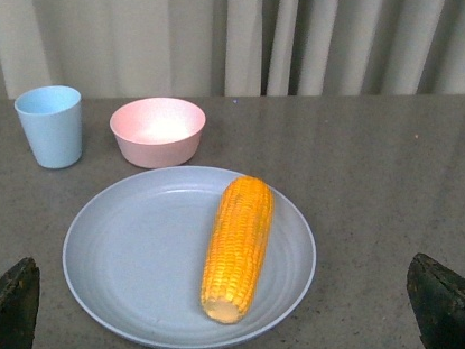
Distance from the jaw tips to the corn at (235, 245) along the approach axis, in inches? 8.3 in
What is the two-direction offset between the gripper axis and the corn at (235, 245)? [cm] Right: 3.3 cm; down: 17.0 cm
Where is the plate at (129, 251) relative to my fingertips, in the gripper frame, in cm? Left: 6.2 cm; down: 21.2 cm; forward: 25.1 cm
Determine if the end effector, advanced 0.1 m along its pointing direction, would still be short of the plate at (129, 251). Yep
